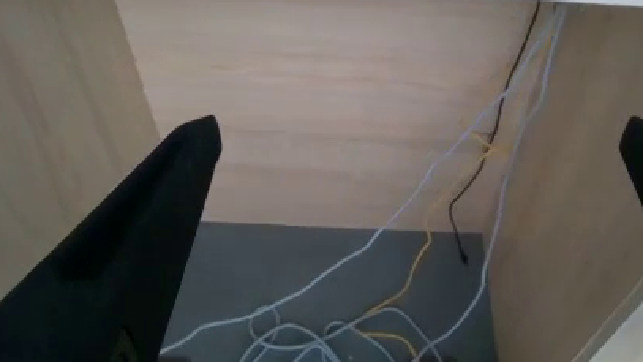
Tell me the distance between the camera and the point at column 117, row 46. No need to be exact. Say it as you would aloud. ninety-two centimetres
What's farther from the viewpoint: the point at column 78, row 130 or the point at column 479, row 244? the point at column 479, row 244
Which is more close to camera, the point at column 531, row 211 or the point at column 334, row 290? the point at column 531, row 211
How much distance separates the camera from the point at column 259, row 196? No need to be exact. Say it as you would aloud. one hundred twenty-five centimetres
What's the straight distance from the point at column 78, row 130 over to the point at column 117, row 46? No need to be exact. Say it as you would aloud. seventeen centimetres
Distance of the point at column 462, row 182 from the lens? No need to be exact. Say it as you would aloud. one hundred fourteen centimetres
